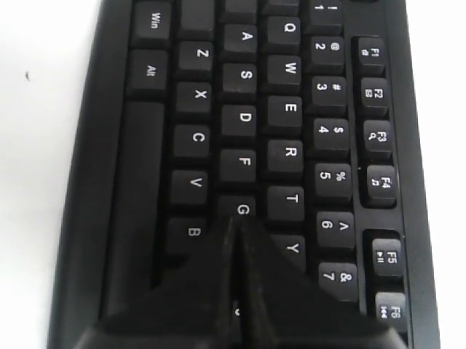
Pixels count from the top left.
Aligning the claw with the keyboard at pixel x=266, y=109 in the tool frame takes 0.013 metres to the right and 0.041 metres up.
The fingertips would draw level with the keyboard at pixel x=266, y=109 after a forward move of 0.046 metres.
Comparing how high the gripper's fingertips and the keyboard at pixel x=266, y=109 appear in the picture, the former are lower.
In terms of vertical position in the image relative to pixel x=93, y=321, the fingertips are further up.
